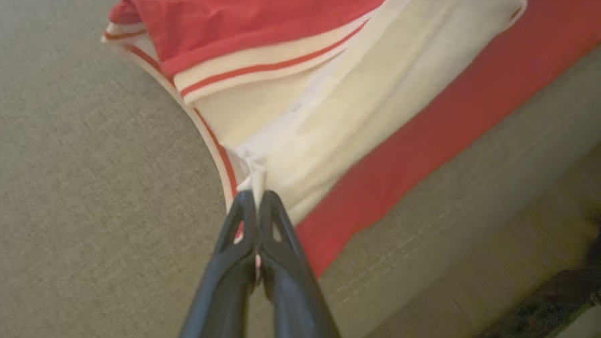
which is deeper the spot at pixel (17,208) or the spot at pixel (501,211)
The spot at pixel (501,211)

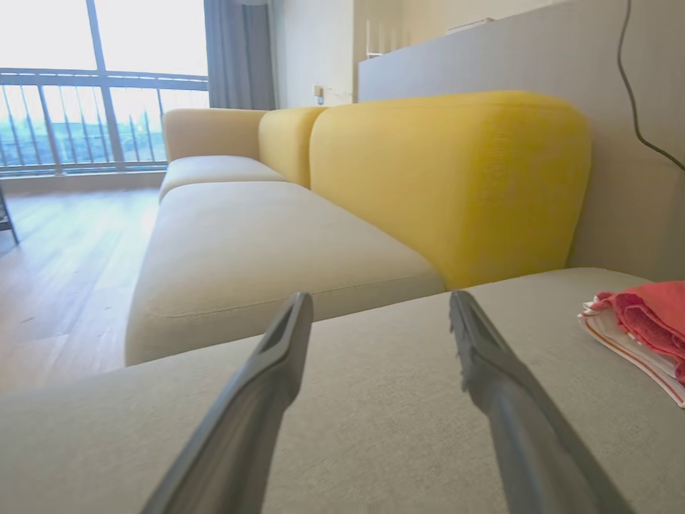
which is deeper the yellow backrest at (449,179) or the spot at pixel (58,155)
The spot at pixel (58,155)

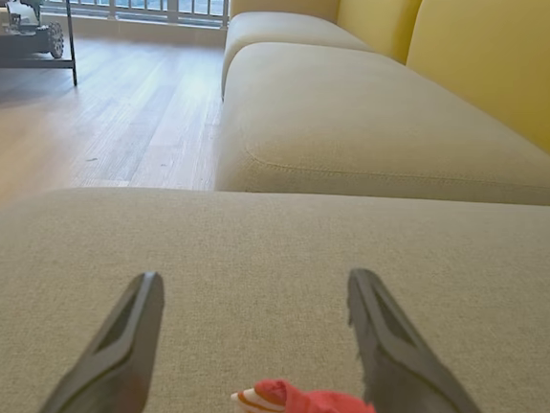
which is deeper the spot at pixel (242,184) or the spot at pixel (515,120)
The spot at pixel (515,120)

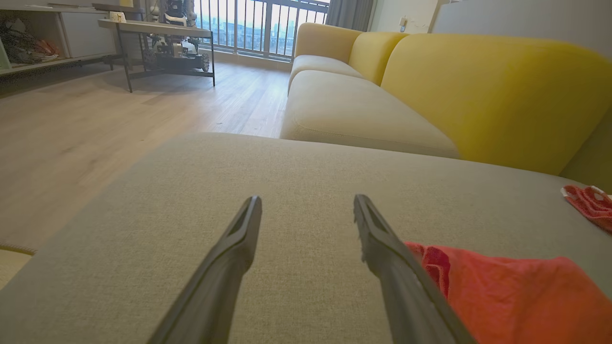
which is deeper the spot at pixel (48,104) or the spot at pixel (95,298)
The spot at pixel (48,104)

